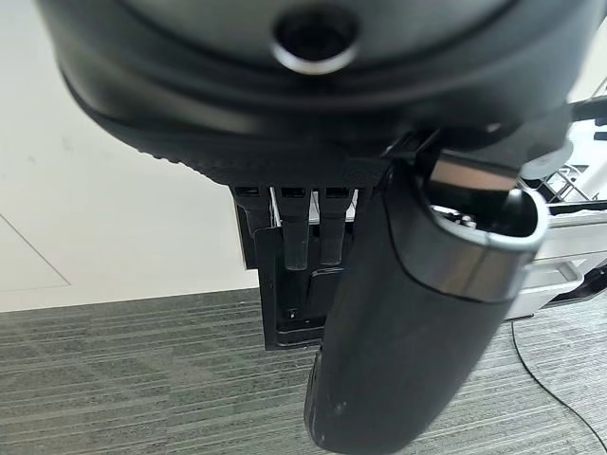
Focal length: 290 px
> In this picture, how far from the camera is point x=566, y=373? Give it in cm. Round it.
It's about 84 centimeters away.
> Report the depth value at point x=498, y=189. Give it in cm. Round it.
Roughly 6 centimeters from the viewpoint.
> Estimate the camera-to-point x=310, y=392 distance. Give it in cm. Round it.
Approximately 11 centimeters.
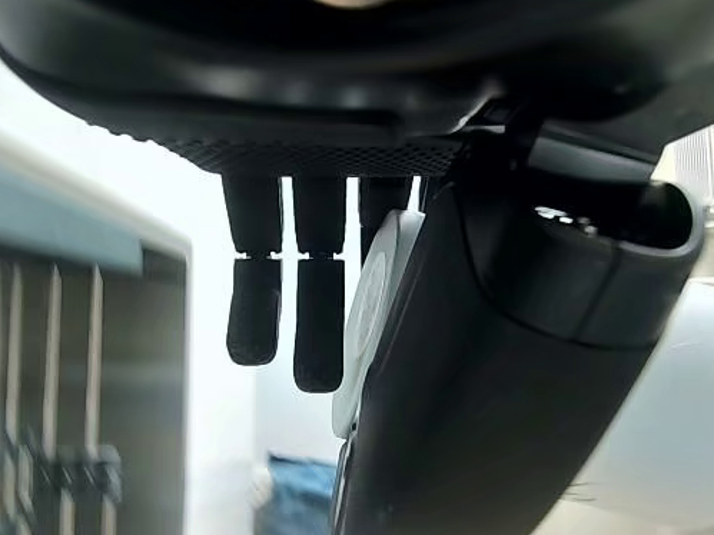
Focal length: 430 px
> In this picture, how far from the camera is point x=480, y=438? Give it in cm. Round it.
It's about 8 centimeters away.
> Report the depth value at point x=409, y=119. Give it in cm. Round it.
Roughly 6 centimeters from the viewpoint.
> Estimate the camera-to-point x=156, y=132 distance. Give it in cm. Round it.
Approximately 6 centimeters.
